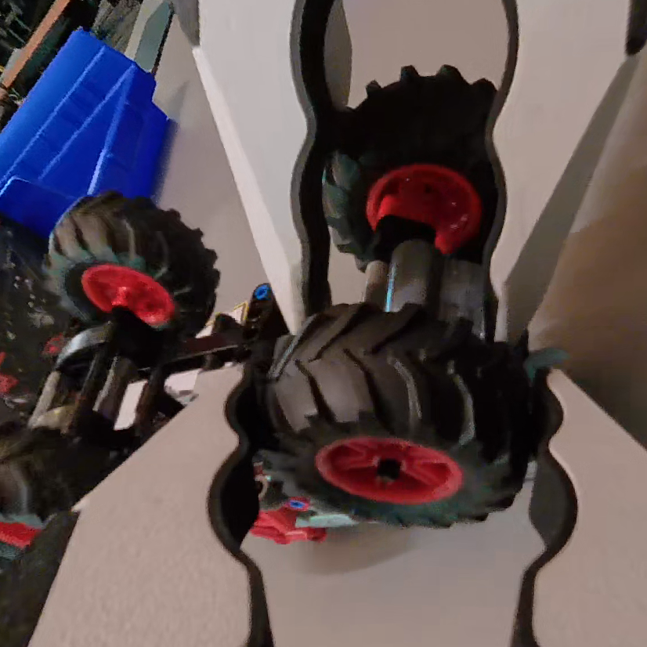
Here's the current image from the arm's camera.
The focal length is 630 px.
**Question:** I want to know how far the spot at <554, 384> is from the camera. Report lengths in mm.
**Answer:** Measured from the camera, the spot at <554, 384> is 118 mm away.

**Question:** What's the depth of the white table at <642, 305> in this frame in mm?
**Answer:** Along the camera's viewing axis, the white table at <642, 305> is 190 mm out.

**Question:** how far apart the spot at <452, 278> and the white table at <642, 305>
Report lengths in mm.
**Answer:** In the real scene, the spot at <452, 278> and the white table at <642, 305> are separated by 82 mm, point to point.

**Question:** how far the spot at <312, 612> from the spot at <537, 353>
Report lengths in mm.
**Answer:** Taking depth into account, the spot at <312, 612> and the spot at <537, 353> are 127 mm apart.

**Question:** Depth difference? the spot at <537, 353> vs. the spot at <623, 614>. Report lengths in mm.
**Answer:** With the spot at <623, 614> set to zero depth, the spot at <537, 353> sits at 126 mm.

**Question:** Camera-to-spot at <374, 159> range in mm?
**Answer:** The camera is separated from the spot at <374, 159> by 160 mm.

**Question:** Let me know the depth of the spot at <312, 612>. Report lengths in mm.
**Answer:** The distance between the lens and the spot at <312, 612> is 225 mm.

